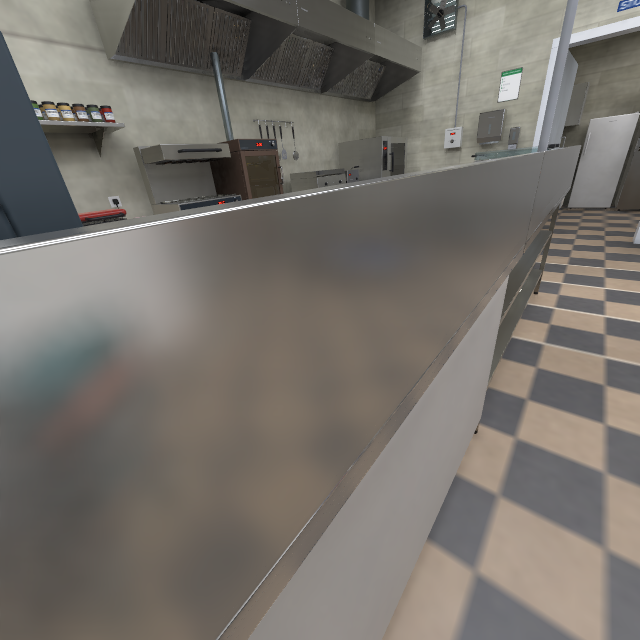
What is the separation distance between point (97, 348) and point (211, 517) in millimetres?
112

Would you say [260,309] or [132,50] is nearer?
[260,309]

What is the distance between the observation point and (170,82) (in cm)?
251.8

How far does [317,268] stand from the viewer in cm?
18.2

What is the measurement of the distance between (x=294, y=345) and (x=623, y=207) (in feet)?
24.33

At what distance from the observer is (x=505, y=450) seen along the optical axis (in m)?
1.25

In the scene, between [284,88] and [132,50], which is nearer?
[132,50]

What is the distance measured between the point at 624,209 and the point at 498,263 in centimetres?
705.0

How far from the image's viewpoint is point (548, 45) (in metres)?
3.37

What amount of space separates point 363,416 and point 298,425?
0.318 feet

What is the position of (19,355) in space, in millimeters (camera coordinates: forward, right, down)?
(87, -86, 10)

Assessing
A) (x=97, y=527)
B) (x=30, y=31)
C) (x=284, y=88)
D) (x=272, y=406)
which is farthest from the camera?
(x=284, y=88)

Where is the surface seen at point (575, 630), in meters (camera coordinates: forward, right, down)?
(0.771, 0.648, 0.788)

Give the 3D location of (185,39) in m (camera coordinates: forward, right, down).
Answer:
(2.379, -1.052, -2.194)

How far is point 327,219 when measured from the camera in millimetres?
179

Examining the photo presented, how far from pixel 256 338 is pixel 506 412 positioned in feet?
5.33

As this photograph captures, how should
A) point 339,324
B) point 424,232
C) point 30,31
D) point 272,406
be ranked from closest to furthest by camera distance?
point 272,406 → point 339,324 → point 424,232 → point 30,31

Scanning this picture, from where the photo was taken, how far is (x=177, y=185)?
2.55m

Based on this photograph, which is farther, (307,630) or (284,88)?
(284,88)

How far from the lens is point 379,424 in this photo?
0.32 metres

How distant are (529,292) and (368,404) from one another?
2.30 m

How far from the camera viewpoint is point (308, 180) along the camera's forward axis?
344.1 cm

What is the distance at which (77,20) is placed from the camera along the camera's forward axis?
2022mm
